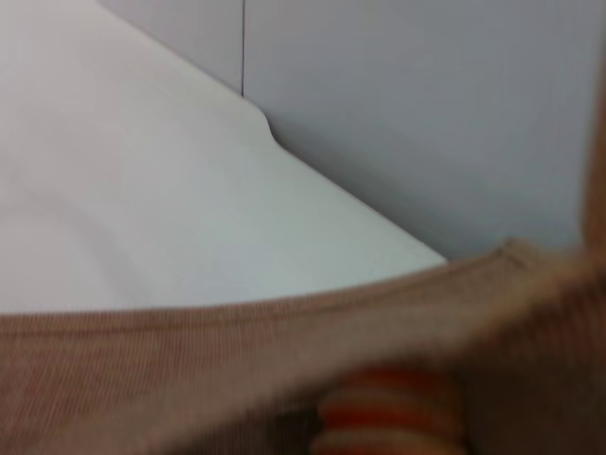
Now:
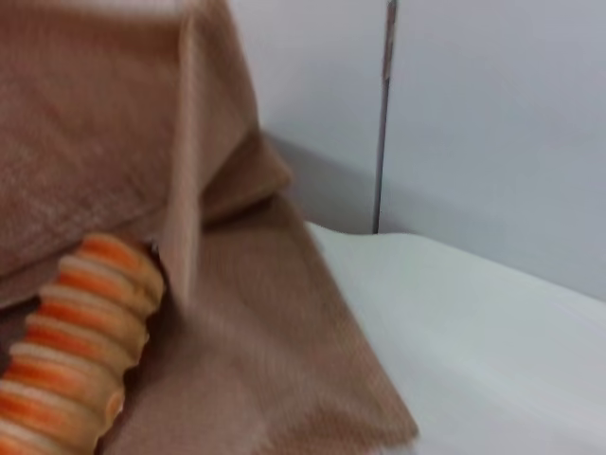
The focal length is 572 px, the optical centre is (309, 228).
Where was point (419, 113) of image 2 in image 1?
out of view
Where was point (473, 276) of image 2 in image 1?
out of view
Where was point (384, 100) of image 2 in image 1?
out of view
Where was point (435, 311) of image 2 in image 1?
out of view
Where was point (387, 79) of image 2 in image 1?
out of view
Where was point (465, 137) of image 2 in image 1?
out of view
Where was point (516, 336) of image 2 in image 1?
out of view
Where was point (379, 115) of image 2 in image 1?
out of view
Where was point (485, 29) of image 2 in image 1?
out of view
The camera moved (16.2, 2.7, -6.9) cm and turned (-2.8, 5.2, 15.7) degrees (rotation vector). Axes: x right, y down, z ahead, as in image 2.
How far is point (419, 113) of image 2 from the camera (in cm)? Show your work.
Match in image 1: out of view, so can't triangulate
Depth ≈ 32.0 cm
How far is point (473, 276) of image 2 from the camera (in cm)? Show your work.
Match in image 1: out of view, so can't triangulate
Depth ≈ 36.4 cm
